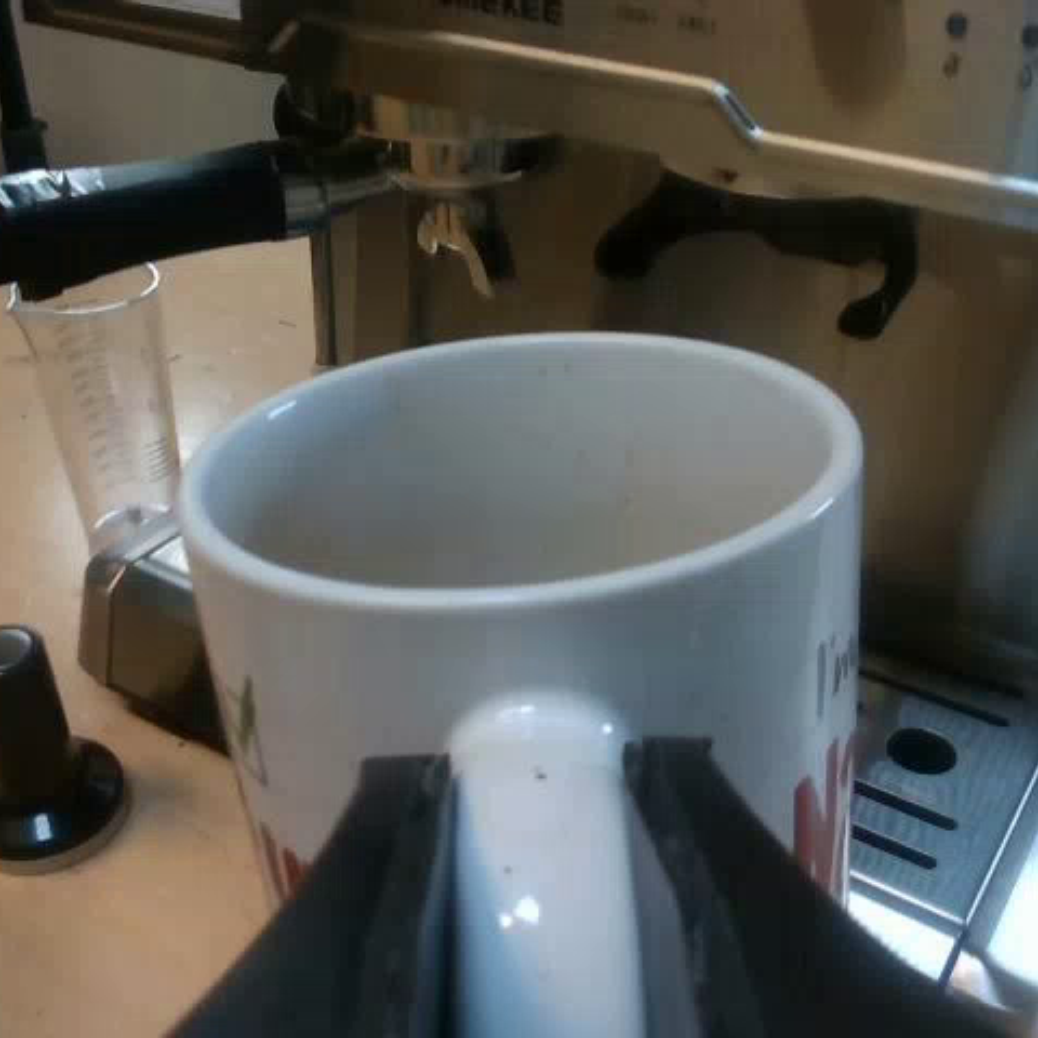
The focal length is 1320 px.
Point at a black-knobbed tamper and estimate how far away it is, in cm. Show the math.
Location: (27, 744)
Opposite edges: (40, 634), (44, 867)
Size in pixels = sqrt((44 - 40)^2 + (867 - 634)^2) = 233 px
Physical size: about 7.3 cm
Distance = focal length * physical size / size in pixels = 1320 * 7.3 / 233 = 41.4 cm
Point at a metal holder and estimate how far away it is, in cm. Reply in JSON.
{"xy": [440, 163], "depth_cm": 35.0}
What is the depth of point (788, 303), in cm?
36.8
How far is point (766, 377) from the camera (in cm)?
17.8
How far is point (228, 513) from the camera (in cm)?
16.0
